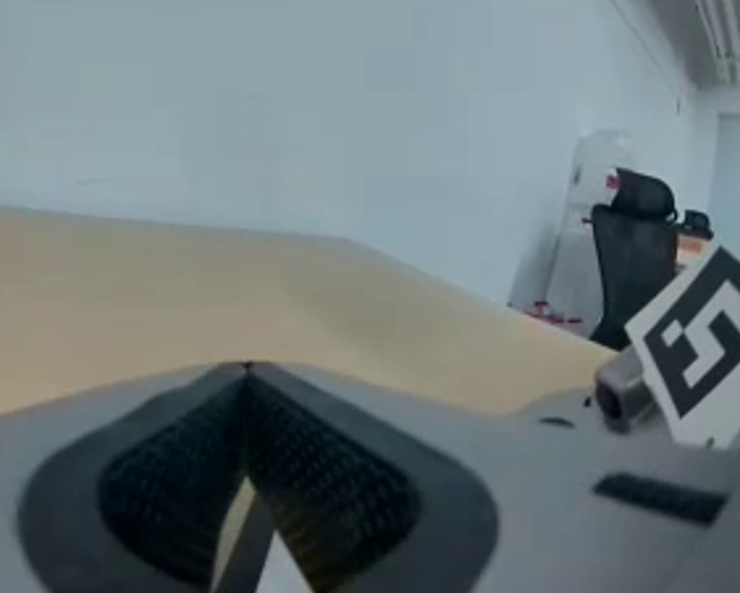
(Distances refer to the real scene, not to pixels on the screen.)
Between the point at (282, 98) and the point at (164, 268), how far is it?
45.6 centimetres
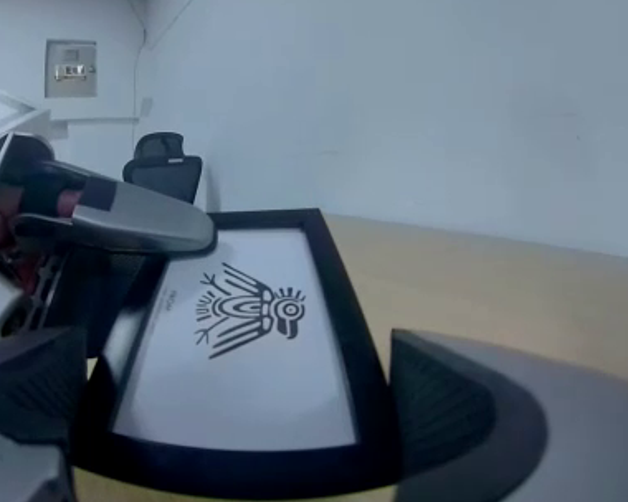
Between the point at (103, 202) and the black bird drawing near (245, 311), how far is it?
8.4 centimetres
